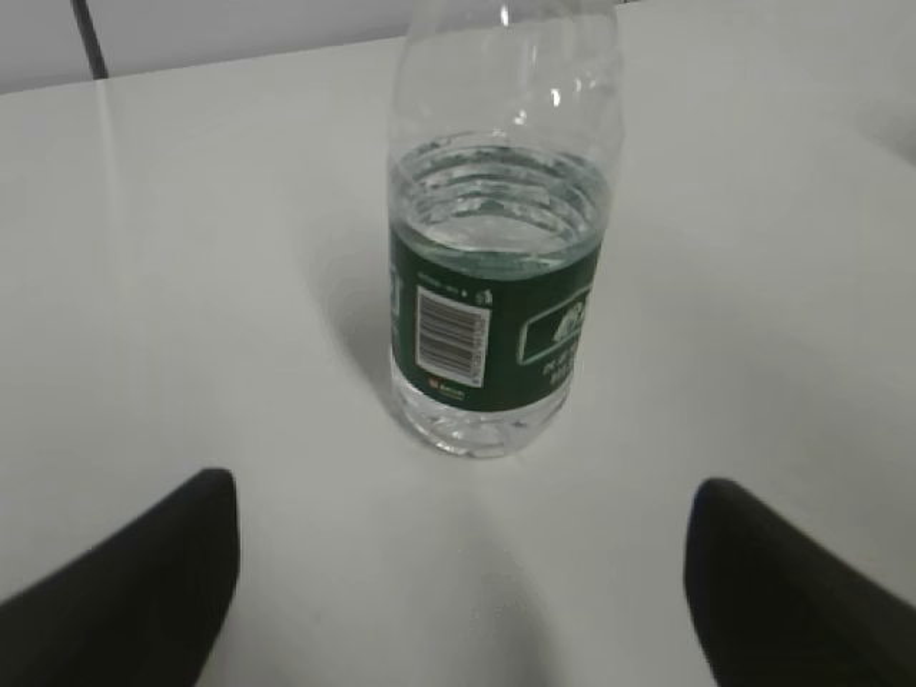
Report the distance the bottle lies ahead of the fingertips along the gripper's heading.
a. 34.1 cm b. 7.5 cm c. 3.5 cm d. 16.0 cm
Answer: b. 7.5 cm
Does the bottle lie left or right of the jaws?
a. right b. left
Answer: a. right
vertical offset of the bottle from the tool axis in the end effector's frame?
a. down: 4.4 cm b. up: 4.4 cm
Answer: b. up: 4.4 cm
